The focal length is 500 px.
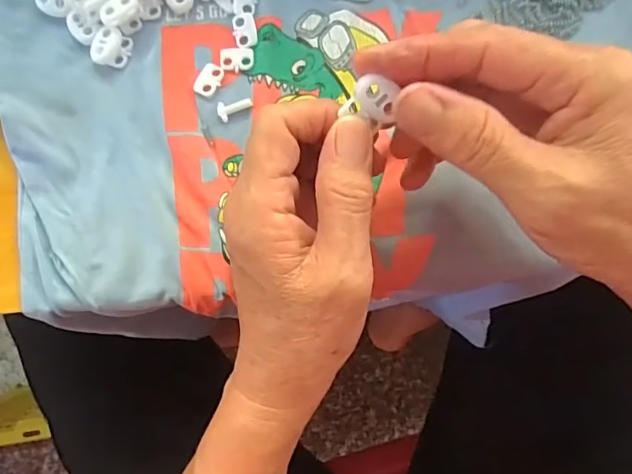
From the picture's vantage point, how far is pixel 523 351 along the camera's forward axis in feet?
1.25

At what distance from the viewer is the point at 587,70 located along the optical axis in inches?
7.01

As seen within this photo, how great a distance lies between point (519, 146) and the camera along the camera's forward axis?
0.600ft

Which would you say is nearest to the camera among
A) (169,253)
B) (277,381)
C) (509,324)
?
(277,381)

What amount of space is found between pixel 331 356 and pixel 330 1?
19.5 centimetres

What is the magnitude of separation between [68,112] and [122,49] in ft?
0.15

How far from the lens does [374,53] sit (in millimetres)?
190

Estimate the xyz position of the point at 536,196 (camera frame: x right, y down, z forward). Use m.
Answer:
(0.075, -0.014, 0.181)

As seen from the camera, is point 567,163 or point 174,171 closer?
point 567,163

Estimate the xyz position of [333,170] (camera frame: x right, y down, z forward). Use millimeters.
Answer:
(6, -26, 198)

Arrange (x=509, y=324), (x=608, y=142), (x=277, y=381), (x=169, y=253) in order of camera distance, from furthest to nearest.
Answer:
(x=509, y=324) > (x=169, y=253) > (x=277, y=381) > (x=608, y=142)

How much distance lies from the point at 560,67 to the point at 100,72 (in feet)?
0.74

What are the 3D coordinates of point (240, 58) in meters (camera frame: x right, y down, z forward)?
(-0.043, -0.099, 0.274)

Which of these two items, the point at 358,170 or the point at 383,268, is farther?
the point at 383,268

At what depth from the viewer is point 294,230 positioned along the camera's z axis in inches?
7.83

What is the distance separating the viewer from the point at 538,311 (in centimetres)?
37.5

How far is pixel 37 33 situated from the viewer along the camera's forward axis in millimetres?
268

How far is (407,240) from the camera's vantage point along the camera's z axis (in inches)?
10.36

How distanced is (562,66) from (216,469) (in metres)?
0.21

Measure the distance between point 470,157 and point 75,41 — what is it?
224 mm

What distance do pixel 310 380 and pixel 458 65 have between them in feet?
0.44

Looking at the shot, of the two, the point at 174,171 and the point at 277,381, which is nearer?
the point at 277,381

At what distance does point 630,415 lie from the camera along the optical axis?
1.129 feet
